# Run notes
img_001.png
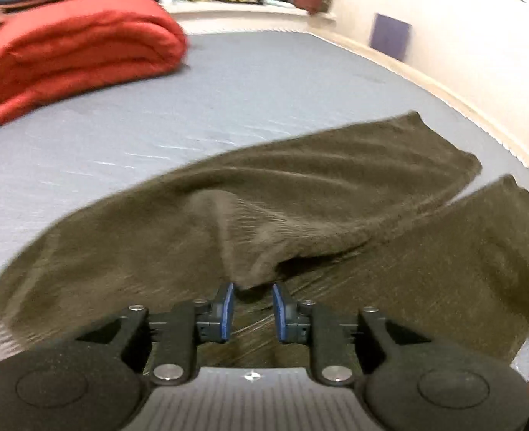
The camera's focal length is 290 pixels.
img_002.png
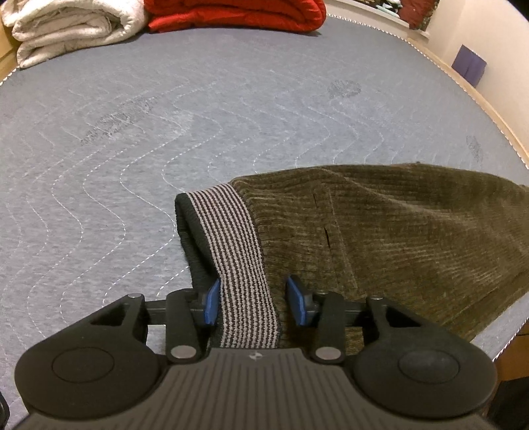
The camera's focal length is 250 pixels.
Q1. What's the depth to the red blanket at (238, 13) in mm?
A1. 550mm

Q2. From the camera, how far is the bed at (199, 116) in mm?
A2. 322mm

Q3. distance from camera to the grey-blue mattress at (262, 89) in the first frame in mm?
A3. 656mm

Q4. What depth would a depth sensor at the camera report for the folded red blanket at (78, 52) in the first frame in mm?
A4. 493mm

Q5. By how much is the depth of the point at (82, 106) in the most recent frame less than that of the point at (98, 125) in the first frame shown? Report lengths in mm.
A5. 165mm

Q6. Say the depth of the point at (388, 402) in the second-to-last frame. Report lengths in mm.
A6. 48mm

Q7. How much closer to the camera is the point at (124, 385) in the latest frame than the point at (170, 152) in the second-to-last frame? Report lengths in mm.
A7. 383mm

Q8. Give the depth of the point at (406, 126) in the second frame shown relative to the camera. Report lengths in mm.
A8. 395mm

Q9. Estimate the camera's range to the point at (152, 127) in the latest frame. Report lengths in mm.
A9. 297mm

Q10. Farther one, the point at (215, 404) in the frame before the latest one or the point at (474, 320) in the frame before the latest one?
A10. the point at (474, 320) in the frame before the latest one

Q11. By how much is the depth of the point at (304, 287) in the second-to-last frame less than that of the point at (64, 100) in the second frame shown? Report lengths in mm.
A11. 62mm

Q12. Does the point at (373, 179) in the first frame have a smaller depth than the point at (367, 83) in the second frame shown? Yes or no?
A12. yes

